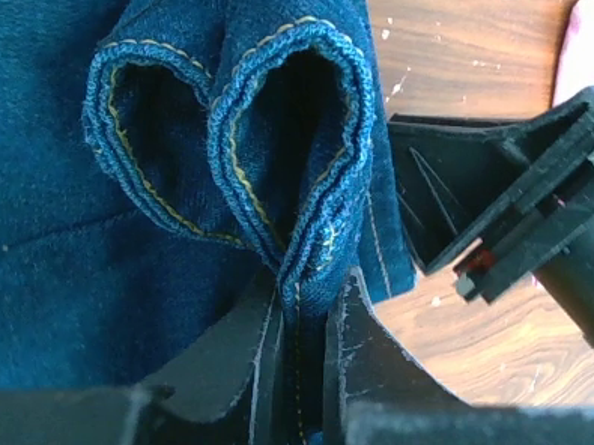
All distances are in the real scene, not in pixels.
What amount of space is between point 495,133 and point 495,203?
2.7 cm

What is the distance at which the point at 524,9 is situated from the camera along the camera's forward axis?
33.4 centimetres

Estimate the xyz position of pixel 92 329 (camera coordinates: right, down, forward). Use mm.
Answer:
(-65, 34, 197)

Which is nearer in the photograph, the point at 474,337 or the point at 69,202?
the point at 69,202

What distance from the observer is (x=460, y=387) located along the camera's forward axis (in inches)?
16.86

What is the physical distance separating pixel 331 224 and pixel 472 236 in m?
0.13

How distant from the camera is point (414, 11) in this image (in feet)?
0.94

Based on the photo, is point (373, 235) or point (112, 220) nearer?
point (112, 220)

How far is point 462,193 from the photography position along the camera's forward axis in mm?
238

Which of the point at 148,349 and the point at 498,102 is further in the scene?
the point at 498,102

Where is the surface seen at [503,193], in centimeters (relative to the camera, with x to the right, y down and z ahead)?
(7.6, -1.1, 21.1)

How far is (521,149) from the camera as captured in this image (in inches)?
8.28

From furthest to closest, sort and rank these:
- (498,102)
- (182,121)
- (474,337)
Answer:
1. (474,337)
2. (498,102)
3. (182,121)

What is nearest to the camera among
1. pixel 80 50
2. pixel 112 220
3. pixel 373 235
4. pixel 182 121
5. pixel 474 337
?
pixel 182 121

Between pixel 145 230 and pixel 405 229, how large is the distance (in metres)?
0.11

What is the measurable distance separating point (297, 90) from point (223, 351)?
0.06 metres

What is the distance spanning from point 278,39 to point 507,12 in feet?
0.91

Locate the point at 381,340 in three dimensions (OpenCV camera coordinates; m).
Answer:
(0.013, 0.018, 0.092)

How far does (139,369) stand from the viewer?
19.8 centimetres

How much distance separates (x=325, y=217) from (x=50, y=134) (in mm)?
113

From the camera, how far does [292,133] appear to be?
12.8cm

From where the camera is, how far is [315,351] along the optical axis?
0.09 meters

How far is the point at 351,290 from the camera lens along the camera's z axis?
0.383ft
